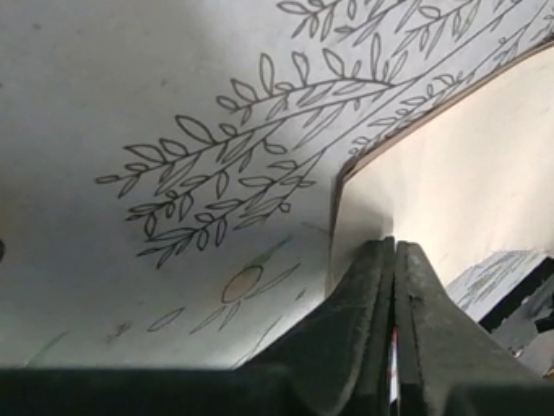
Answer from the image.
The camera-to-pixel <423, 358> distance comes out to 8.2 centimeters.
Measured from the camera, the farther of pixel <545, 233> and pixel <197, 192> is pixel <545, 233>.
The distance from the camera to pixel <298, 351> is 8.7 centimeters.
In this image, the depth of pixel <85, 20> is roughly 6.5 centimeters.
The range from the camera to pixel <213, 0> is 7.2 centimeters.
